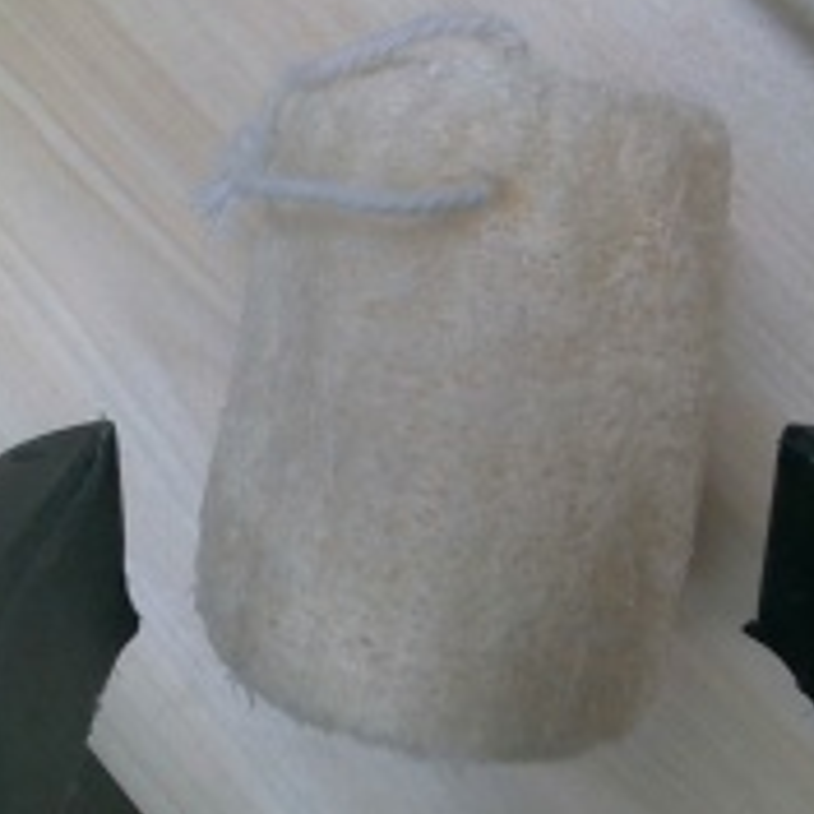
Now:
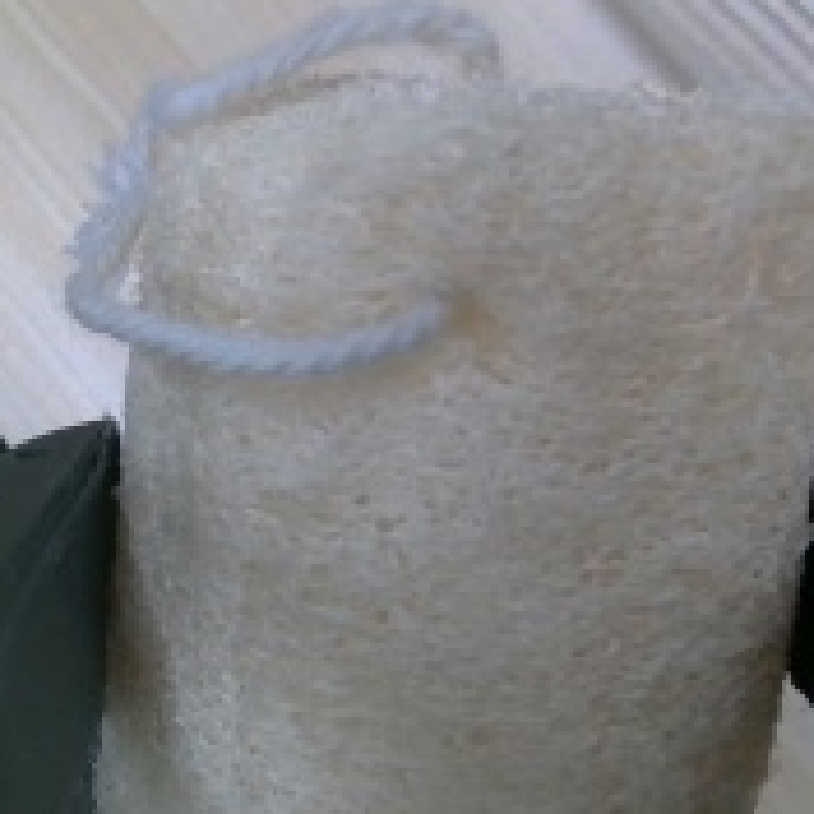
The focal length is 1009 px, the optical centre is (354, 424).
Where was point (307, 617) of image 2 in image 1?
moved
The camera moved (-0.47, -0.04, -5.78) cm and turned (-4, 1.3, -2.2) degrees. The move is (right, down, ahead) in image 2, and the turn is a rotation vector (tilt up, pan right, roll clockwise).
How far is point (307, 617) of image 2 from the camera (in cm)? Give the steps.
Match in image 1: it moved, so can't triangulate
Estimated depth ≈ 7.5 cm
